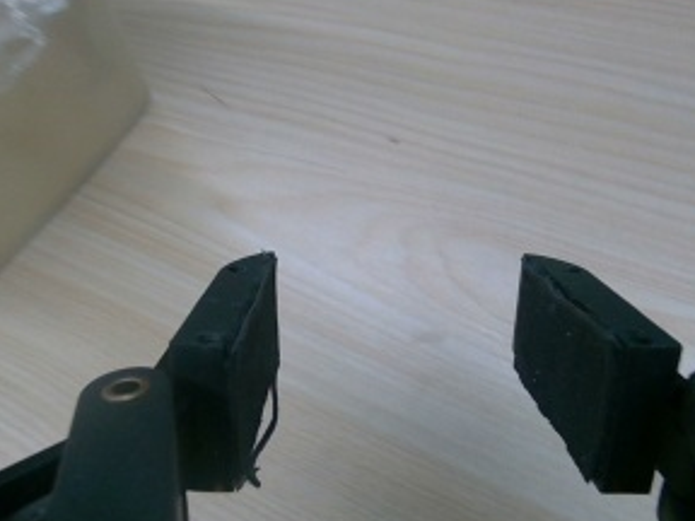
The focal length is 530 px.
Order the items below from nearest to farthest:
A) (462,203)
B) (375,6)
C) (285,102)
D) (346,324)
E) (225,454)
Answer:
(225,454), (346,324), (462,203), (285,102), (375,6)

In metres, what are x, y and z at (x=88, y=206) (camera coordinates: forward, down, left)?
(0.216, -0.022, 0.107)

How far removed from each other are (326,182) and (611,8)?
170 millimetres

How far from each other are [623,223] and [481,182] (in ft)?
0.171

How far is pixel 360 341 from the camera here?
6.70 inches

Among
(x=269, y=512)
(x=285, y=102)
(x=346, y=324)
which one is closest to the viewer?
(x=269, y=512)

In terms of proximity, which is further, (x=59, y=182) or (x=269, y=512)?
(x=59, y=182)

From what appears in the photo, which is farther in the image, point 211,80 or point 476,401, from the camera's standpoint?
point 211,80

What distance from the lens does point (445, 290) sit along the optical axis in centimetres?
17.7

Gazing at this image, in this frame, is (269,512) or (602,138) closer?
(269,512)

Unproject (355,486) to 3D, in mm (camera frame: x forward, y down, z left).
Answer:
(147, 63, -2)

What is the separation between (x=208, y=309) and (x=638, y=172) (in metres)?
0.179

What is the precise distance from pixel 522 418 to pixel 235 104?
0.180 meters

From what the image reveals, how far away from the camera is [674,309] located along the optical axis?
0.541 ft

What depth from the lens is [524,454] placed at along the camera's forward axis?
14.7 cm

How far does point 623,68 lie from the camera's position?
0.227 m

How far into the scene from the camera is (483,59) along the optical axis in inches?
9.46

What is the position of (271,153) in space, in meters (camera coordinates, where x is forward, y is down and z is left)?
(0.221, -0.045, 0.032)

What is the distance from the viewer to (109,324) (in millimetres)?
184

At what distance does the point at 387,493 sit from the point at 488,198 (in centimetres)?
11.0

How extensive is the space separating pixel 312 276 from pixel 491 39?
150 millimetres

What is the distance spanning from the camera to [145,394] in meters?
0.066

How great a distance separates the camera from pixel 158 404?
64 mm
